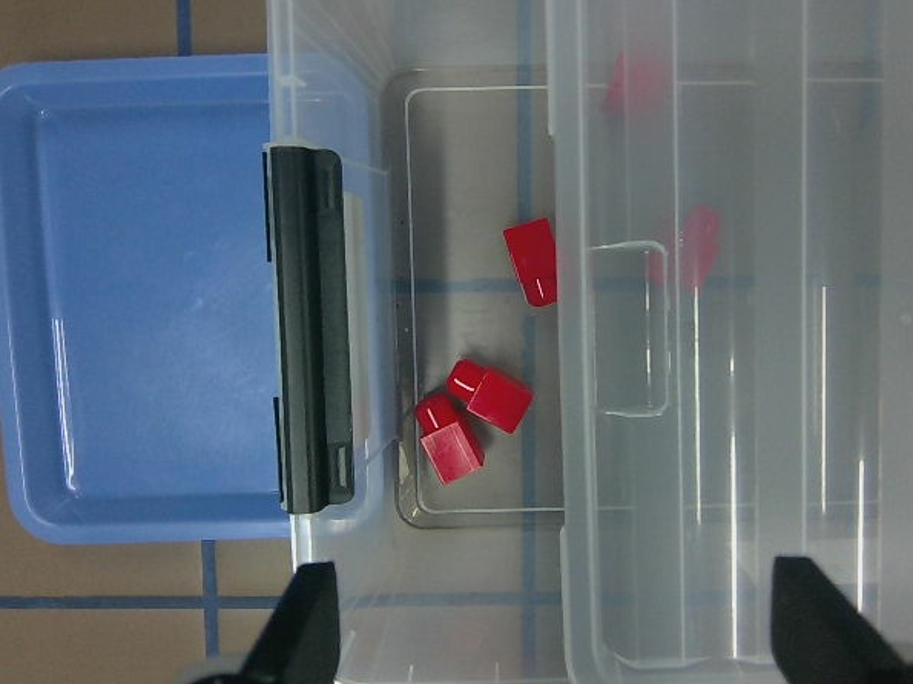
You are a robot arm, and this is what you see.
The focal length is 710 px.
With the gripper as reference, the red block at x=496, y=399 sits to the left.
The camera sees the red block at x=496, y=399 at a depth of 48 cm.
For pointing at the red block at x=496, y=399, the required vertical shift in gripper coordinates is down.
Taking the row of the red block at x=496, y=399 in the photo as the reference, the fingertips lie below it.
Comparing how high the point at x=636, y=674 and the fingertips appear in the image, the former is lower.
